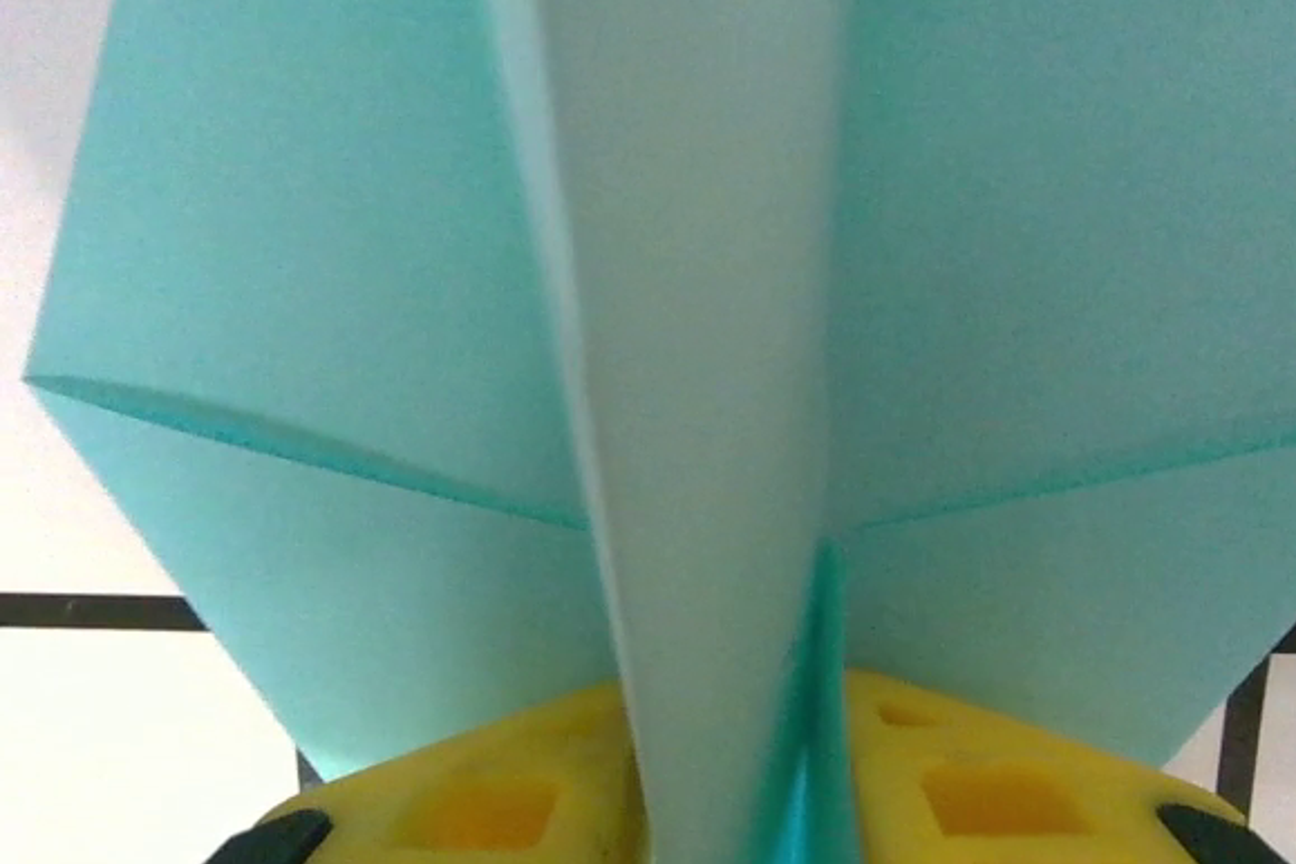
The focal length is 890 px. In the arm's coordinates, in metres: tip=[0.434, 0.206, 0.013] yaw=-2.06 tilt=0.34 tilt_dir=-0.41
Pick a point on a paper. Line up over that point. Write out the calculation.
Paper: at (847, 151)
Where the gripper would land: (735, 720)
Error right in the image: about 0.012 m
Error up in the image: about 0.057 m
Image right, in the arm's axes = (cos(yaw), sin(yaw)) = (cos(-2.06), sin(-2.06)) = (-0.470, -0.883)
Image up, in the arm's axes = (-sin(yaw), cos(yaw)) = (0.883, -0.470)
Move = error right * image right + error up * image up = 0.012 * (-0.470, -0.883) + 0.057 * (0.883, -0.470) = (0.045, -0.037) m
Goal = tip + move = (0.434, 0.206) + (0.045, -0.037) = (0.479, 0.169) m
Distance to move = sqrt(0.045^2 + (-0.037)^2) = 0.058 m
Lined up before the move (within 0.02 m)? 0.058 >= 0.02, so no
